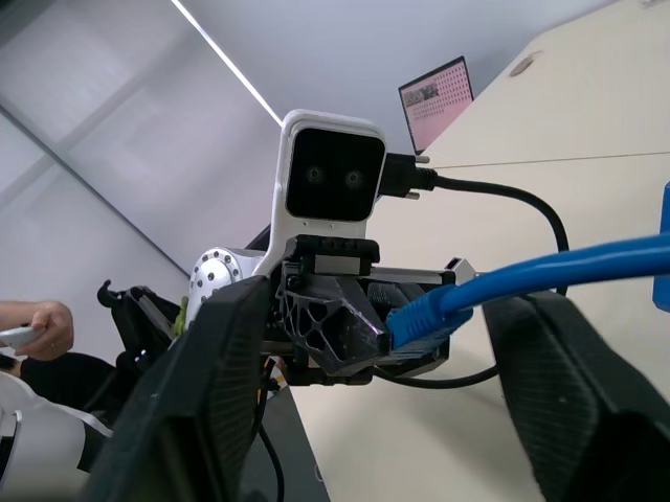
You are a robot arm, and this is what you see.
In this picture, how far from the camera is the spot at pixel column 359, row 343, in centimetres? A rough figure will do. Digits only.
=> 10
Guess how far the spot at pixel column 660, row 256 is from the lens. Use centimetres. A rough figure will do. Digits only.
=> 6
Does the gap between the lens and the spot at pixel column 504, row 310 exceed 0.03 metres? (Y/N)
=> Y
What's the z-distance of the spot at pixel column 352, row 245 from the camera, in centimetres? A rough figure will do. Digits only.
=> 16
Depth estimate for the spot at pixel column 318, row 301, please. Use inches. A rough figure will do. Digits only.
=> 5
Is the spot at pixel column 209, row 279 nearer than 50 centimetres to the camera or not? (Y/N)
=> Y
